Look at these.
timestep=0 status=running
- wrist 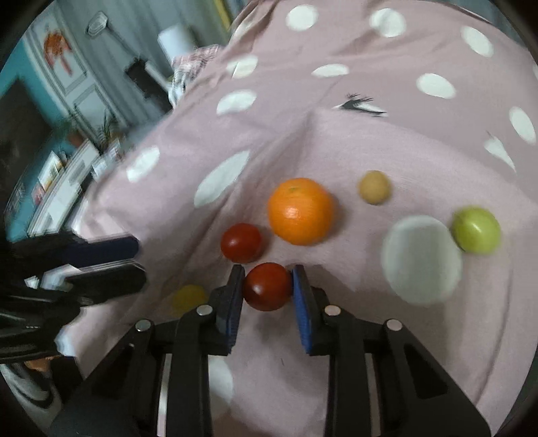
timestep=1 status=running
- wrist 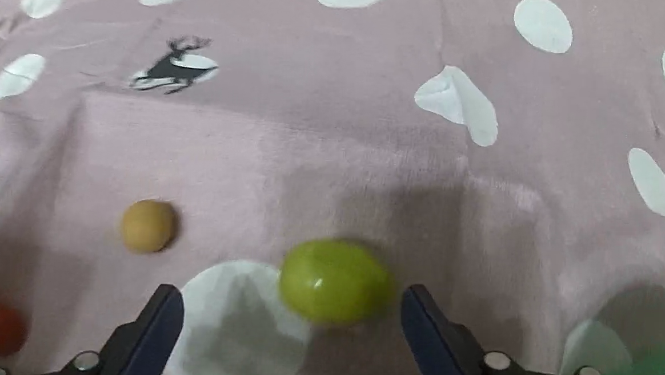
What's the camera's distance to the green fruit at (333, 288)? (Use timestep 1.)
It's about 0.126 m away.

